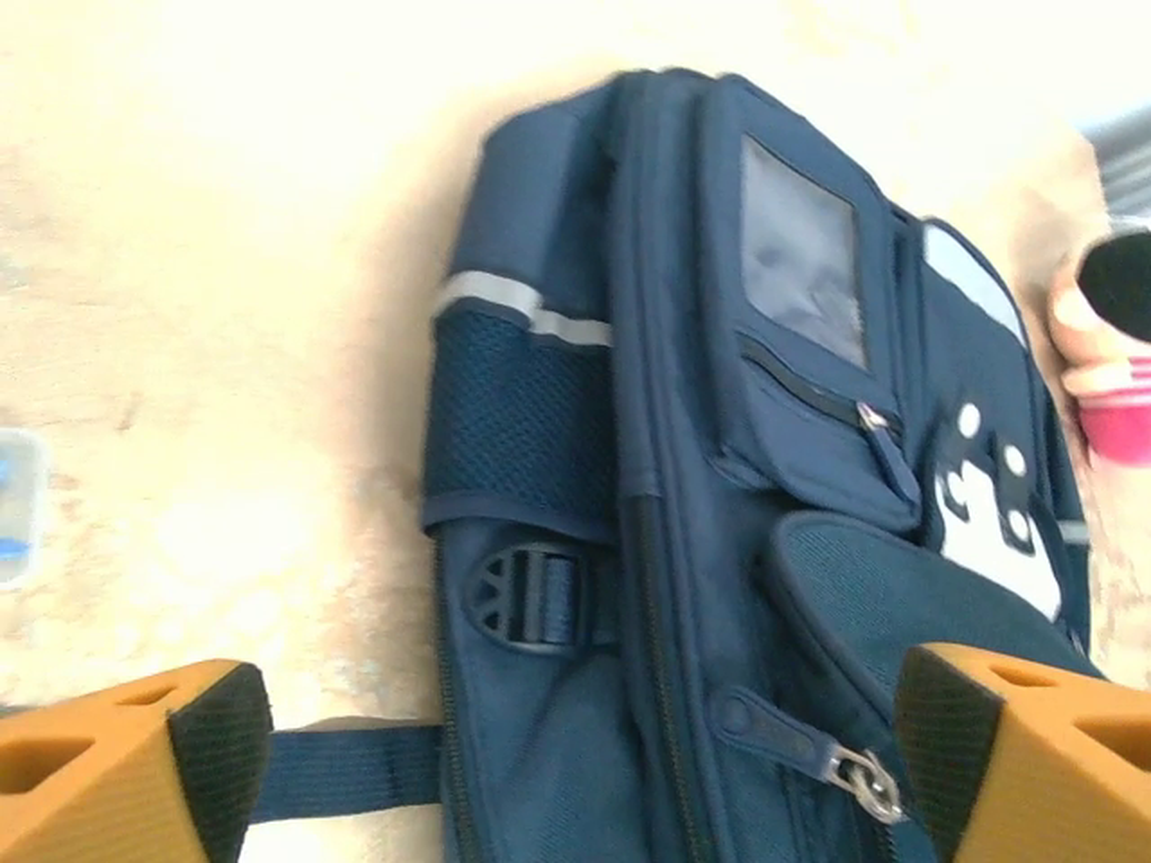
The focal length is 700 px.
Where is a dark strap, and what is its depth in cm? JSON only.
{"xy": [342, 770], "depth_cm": 21.6}
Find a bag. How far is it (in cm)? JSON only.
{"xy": [720, 450], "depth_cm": 21.6}
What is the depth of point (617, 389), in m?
0.218
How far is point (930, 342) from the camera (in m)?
0.319
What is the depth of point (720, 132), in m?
0.259
